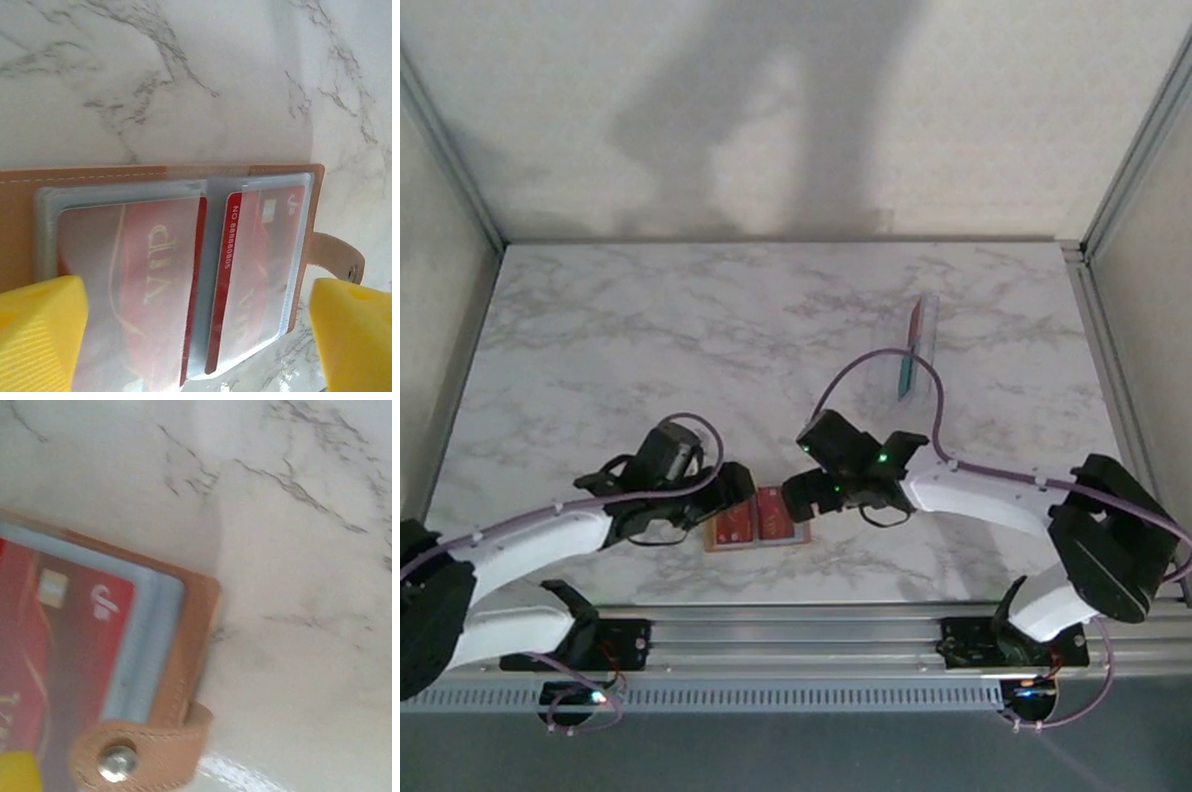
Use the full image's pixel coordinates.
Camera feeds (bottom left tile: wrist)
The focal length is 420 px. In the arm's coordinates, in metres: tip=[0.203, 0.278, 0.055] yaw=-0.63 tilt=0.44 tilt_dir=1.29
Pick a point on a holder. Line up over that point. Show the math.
Holder: at (166, 674)
Spot straight below the gripper: (259, 721)
Gap right in the image ~ -0.027 m
Gap up in the image ~ 0.016 m
Image right, in the arm's axes = (cos(yaw), sin(yaw)) = (cos(-0.63), sin(-0.63)) = (0.808, -0.589)
Image up, in the arm's axes = (-sin(yaw), cos(yaw)) = (0.589, 0.808)
Move = gap right * image right + gap up * image up = -0.027 * (0.808, -0.589) + 0.016 * (0.589, 0.808) = (-0.012, 0.029) m
New position = tip + move = (0.203, 0.278) + (-0.012, 0.029) = (0.191, 0.307) m
Distance to move = sqrt((-0.012)**2 + 0.029**2) = 0.031 m
Already lined up (within 0.02 m)? 0.031 >= 0.02, so no
